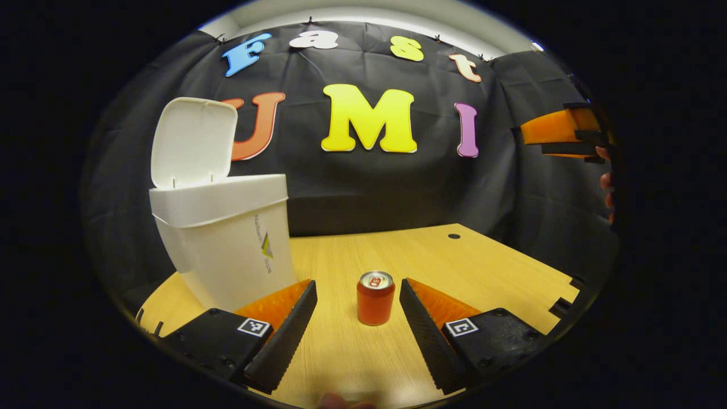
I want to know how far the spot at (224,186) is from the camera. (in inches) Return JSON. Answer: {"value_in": 6.0}
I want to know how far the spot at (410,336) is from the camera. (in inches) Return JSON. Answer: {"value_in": 9.0}
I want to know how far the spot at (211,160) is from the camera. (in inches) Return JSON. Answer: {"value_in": 10.0}
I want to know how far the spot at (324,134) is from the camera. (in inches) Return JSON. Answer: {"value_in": 20.9}
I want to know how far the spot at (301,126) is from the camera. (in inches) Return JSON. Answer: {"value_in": 20.1}
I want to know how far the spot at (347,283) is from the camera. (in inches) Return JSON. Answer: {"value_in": 15.7}
